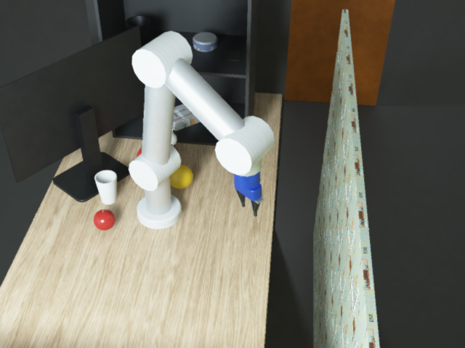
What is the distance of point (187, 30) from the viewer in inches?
90.14

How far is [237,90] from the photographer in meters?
2.427

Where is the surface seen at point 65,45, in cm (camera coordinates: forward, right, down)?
(441.3, -116.2, -89.9)

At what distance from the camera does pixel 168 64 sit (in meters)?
1.545

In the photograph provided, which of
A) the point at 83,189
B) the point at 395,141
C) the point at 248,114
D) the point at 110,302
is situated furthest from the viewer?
the point at 395,141

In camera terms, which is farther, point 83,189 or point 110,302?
point 83,189

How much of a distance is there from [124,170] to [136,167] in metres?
0.334

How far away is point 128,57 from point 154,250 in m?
0.618

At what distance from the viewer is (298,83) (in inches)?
150.14

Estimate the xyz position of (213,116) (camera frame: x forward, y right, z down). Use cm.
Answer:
(155.8, -4.7, -14.2)

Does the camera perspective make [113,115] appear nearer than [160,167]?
No

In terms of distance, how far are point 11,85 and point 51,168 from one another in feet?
5.623

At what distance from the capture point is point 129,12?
7.453 ft

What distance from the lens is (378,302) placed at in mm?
2710

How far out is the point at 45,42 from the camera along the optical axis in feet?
14.575

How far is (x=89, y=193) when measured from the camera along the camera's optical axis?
2.050 metres

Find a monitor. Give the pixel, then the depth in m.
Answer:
[73,112], 1.934 m

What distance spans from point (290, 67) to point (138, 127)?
1645 millimetres
